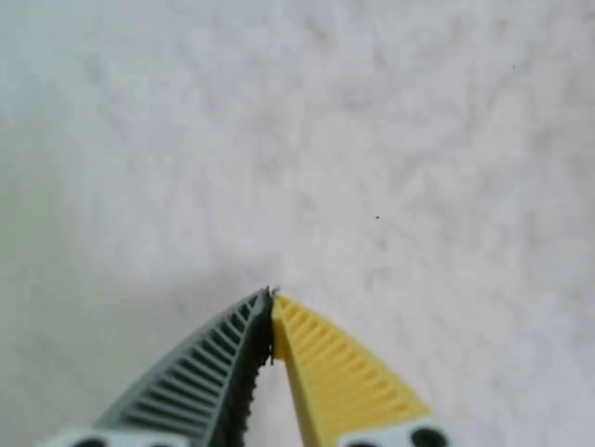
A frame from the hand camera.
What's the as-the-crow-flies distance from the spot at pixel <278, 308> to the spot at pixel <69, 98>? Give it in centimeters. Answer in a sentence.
The Euclidean distance from the spot at pixel <278, 308> to the spot at pixel <69, 98> measures 11.5 centimeters.

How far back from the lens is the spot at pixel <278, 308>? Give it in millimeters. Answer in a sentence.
The z-distance from the camera to the spot at pixel <278, 308> is 121 millimeters.

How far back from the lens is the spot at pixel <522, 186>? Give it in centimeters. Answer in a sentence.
Relative to the camera, the spot at pixel <522, 186> sits at a depth of 14.9 centimeters.

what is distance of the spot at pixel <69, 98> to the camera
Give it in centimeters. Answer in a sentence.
The distance from the camera to the spot at pixel <69, 98> is 15.9 centimeters.

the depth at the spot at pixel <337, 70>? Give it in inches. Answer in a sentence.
The depth of the spot at pixel <337, 70> is 6.2 inches.

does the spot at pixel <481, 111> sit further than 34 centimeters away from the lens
No.

